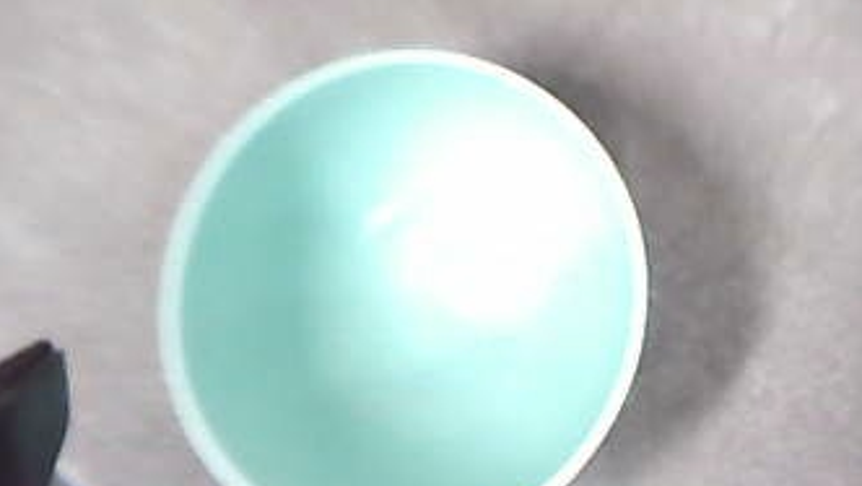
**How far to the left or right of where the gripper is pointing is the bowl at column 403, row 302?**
Left: 3 centimetres.

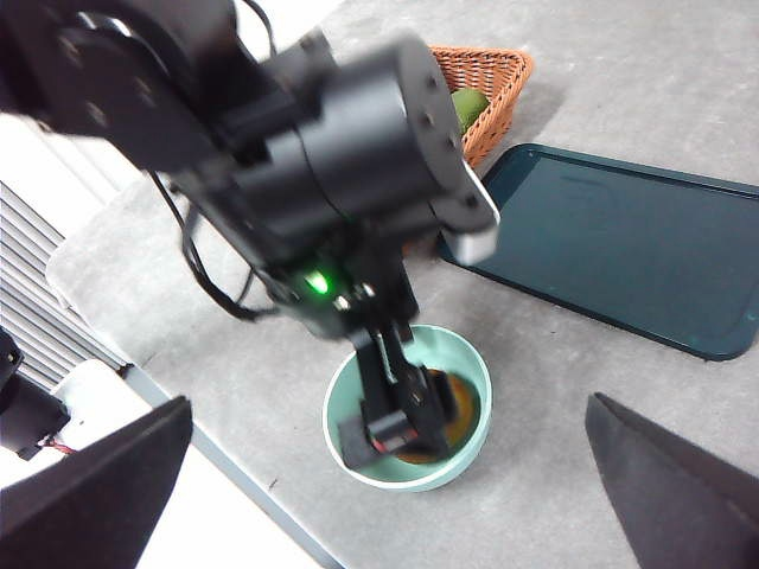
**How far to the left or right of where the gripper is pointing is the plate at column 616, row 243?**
Right: 19 centimetres.

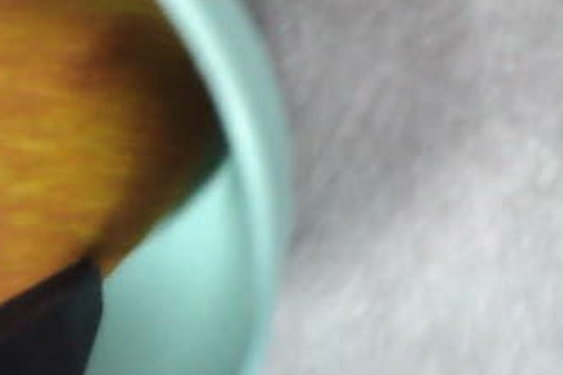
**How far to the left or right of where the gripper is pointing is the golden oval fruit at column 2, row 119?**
Left: 5 centimetres.

